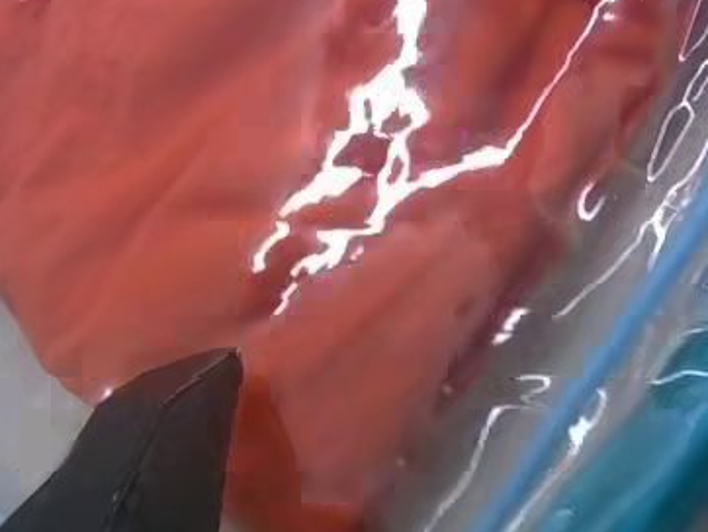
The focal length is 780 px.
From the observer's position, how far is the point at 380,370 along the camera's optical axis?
95mm

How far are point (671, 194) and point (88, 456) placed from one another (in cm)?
7.8

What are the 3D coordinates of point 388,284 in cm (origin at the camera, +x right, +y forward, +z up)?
(0.4, 9.7, -0.2)

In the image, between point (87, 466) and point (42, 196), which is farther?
point (42, 196)

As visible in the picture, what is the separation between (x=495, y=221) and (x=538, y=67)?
26 mm

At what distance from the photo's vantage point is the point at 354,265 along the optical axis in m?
0.101

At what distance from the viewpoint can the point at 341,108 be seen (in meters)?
0.111

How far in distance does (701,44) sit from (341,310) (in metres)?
0.064

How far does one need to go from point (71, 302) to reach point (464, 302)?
0.202 ft

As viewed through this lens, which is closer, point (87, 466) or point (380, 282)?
point (87, 466)

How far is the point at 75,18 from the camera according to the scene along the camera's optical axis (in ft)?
0.449

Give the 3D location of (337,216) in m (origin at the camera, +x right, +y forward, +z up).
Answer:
(-0.002, 0.105, 0.007)

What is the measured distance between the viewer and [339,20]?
0.379 feet

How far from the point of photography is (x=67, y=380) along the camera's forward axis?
4.67 inches

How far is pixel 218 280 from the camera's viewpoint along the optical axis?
107 mm

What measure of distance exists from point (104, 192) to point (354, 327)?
5.1 cm

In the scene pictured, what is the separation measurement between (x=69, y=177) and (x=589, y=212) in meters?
0.082

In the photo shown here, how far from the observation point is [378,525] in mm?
96

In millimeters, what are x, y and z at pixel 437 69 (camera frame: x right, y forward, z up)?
(12, 107, 27)

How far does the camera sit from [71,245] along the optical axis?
123 mm

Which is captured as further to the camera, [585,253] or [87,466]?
[585,253]
